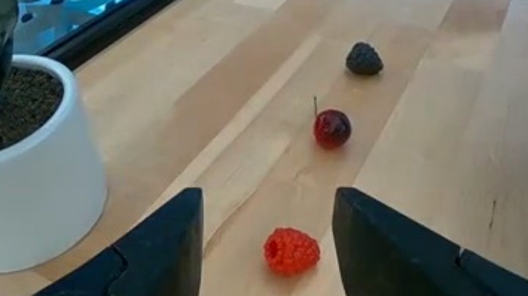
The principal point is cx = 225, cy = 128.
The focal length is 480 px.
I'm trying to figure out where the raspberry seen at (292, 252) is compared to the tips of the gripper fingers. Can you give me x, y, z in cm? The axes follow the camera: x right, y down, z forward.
[2.1, 4.0, 11.9]
